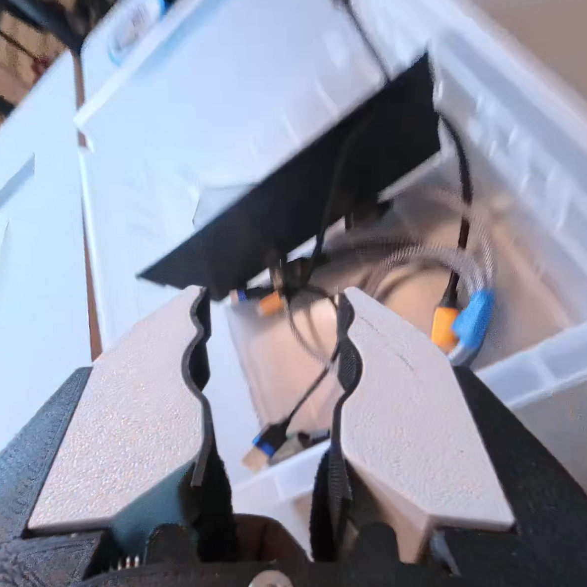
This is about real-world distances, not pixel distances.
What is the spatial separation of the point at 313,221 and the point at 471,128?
0.10 meters

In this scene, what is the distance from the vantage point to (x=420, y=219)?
248 millimetres

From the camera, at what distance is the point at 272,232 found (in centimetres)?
25.3

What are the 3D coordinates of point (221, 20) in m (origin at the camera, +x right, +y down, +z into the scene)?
(-0.049, -0.181, 0.280)

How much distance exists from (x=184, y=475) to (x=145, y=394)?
0.90 inches

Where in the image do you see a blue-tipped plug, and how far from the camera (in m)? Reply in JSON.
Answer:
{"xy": [265, 443], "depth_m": 0.218}

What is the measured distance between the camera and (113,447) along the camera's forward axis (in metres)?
0.07

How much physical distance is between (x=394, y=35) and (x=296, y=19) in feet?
0.31

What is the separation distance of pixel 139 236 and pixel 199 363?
0.20 m

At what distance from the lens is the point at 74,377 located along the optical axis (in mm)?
87

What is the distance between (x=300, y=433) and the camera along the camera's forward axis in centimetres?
22.7

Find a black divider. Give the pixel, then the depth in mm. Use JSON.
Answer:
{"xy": [304, 185], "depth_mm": 230}

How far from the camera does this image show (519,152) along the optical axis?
0.527 ft

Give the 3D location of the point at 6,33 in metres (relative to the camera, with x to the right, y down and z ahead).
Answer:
(-1.799, -1.610, 2.540)

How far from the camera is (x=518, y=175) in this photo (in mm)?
172

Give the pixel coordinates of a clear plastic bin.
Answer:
(572,205)

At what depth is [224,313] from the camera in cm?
30.1
